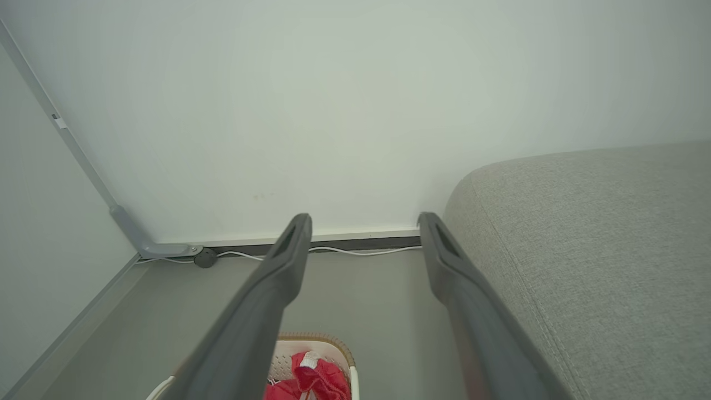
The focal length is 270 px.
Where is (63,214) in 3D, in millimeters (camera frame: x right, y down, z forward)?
(-649, 35, 581)

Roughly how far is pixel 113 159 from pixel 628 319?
0.928 meters

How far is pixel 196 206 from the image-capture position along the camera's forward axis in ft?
2.350

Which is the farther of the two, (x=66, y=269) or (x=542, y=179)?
(x=66, y=269)

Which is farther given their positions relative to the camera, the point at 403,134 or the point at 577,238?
the point at 403,134

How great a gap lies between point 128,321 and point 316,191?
0.558 meters

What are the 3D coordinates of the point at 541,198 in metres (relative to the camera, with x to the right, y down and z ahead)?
(0.221, 0.000, 0.324)

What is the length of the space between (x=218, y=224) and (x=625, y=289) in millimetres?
796

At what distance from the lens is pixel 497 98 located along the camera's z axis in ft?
1.733

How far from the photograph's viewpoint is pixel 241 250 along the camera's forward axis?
778mm

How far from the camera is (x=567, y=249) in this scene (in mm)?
258

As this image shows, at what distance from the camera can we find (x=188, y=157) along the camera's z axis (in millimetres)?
637

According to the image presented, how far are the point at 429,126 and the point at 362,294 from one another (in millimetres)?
397

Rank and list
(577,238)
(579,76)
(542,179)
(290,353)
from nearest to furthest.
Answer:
(577,238) → (542,179) → (290,353) → (579,76)

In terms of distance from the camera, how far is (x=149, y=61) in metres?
0.523

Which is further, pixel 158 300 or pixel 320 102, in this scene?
pixel 158 300

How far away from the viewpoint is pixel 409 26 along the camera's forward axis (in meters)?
0.471

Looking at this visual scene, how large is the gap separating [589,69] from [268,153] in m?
0.656

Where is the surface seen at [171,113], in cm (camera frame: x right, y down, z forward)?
(-39.4, -18.2, 58.0)

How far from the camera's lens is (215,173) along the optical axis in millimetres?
658

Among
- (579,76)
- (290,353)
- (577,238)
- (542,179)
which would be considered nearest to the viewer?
(577,238)

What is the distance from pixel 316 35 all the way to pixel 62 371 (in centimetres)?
88.1

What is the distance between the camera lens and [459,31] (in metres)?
0.471
